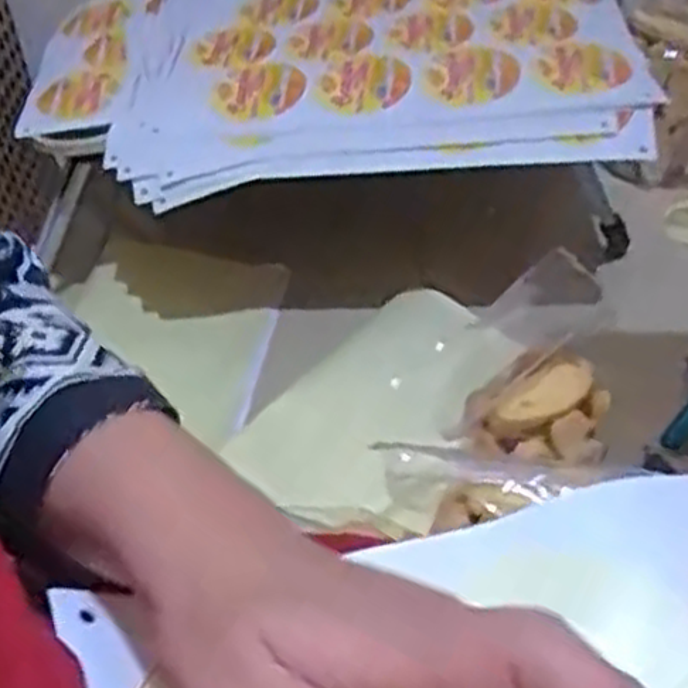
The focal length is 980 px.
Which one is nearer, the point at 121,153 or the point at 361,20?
the point at 121,153

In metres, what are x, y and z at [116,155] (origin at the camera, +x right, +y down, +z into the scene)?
(-0.220, -0.182, 0.941)

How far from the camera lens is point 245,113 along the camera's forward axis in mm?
971

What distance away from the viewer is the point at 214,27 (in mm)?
1077

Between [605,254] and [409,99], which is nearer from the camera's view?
[409,99]

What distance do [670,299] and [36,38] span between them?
80.4cm

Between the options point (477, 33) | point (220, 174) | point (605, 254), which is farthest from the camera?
point (605, 254)

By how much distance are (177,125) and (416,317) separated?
12.53 inches

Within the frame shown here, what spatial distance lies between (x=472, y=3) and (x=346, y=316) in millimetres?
368

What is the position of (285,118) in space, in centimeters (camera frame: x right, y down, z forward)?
(-5.8, -22.0, 95.8)

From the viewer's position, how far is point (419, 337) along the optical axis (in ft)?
3.414

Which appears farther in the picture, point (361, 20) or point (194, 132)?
point (361, 20)

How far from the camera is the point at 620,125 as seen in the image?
0.889m

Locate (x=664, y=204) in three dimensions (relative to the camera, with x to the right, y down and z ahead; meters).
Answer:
(0.395, -0.172, 1.230)

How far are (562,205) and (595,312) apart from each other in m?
0.138

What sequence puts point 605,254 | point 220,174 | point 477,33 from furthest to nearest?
point 605,254 → point 477,33 → point 220,174

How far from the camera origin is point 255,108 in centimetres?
97.7

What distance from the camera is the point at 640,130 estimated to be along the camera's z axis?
0.906 meters

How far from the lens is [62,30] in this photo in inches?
46.42

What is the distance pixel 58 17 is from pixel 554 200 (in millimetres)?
630

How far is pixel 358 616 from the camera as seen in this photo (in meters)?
0.228

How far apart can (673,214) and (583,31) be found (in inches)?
11.93

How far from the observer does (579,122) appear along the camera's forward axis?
2.969 feet
